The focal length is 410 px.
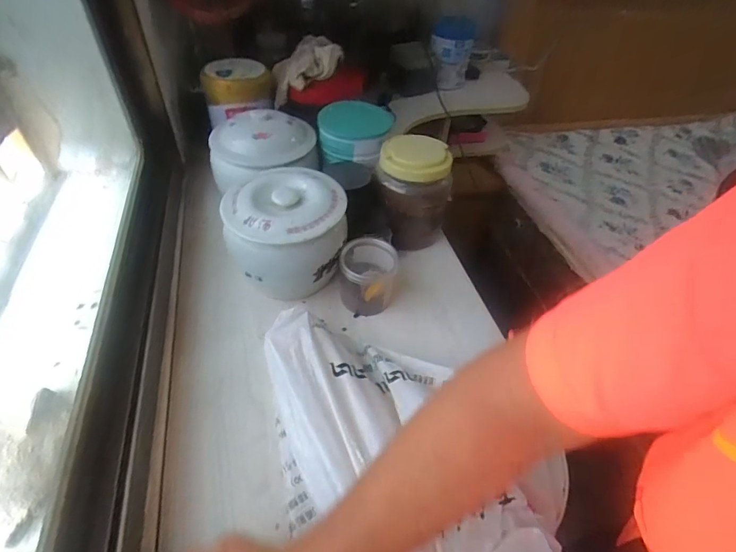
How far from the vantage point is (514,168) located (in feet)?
4.565

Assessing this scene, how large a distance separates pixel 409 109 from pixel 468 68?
26.4 cm

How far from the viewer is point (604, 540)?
0.594m

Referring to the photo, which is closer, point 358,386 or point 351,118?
point 358,386

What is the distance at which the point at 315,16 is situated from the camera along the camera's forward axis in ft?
2.799

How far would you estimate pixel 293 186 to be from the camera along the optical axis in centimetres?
60.2

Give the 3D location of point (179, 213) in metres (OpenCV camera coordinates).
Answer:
(-0.339, -0.113, 0.743)

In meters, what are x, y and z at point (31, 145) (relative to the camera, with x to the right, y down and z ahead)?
(-0.562, -0.218, 0.690)

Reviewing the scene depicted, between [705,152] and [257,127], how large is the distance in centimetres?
165.5

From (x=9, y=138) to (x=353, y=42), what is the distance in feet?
2.408

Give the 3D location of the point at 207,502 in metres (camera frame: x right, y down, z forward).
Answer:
(-0.172, 0.243, 0.443)

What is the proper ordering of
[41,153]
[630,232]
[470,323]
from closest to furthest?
[470,323] → [41,153] → [630,232]

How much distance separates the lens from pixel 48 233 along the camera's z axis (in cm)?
67.5

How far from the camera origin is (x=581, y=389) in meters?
0.234

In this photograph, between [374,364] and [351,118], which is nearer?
[374,364]

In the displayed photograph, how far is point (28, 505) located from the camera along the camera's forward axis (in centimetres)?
39.6

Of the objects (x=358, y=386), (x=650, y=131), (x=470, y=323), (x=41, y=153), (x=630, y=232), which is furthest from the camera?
(x=650, y=131)

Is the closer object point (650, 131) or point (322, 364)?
point (322, 364)

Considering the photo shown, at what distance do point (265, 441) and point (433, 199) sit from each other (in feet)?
1.398

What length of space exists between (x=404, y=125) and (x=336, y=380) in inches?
31.41

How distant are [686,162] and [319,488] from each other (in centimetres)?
169.7

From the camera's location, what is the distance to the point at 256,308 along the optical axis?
0.634 m

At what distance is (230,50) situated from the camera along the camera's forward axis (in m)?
0.830
